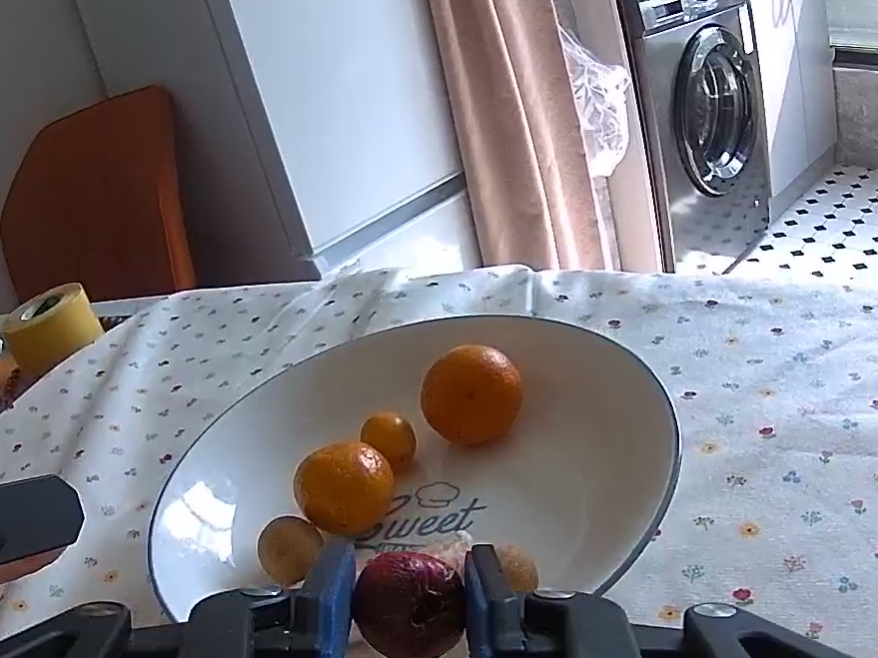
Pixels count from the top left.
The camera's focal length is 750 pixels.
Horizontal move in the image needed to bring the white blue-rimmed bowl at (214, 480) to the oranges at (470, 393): right.
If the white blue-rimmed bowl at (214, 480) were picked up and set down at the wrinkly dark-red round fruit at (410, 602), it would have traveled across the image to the right.
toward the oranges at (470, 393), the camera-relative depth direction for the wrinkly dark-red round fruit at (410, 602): farther
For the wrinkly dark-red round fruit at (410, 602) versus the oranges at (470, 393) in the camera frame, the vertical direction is down.
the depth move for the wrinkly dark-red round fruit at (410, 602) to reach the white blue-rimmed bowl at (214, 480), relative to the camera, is farther
